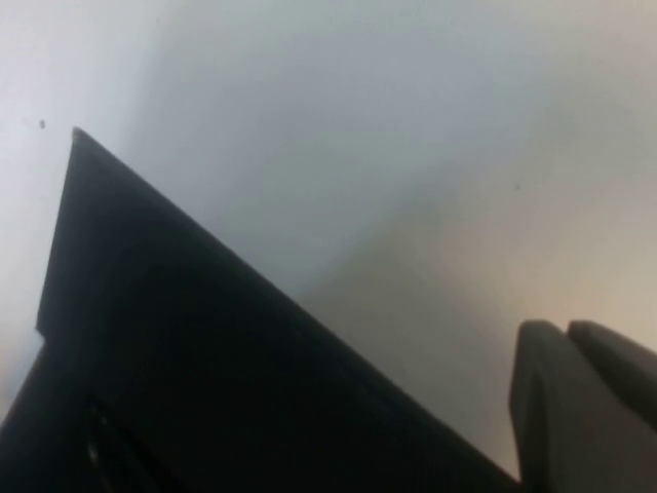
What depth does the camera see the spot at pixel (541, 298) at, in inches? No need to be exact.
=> approx. 8 in
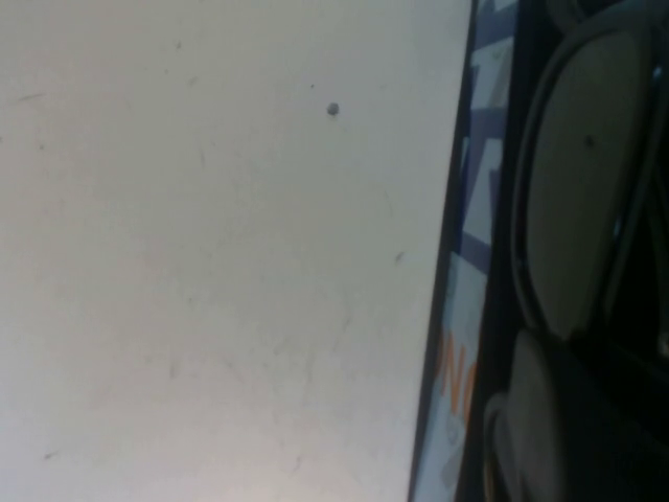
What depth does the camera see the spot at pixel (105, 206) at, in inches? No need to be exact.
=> approx. 7 in
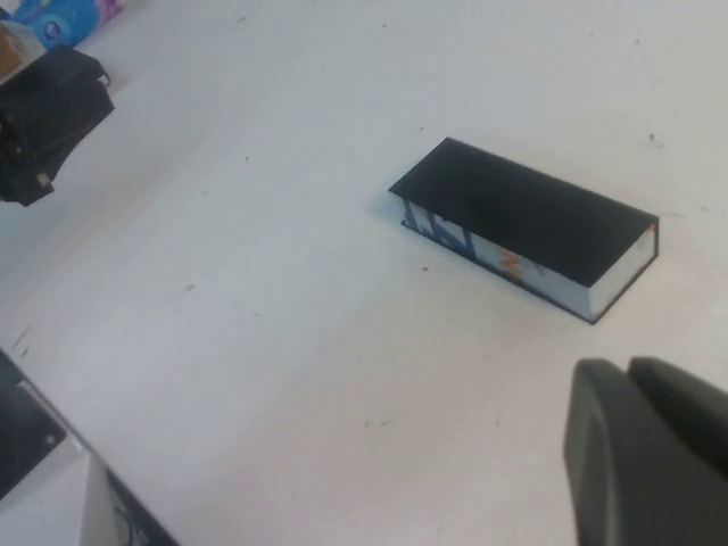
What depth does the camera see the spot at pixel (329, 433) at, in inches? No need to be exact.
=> approx. 17 in
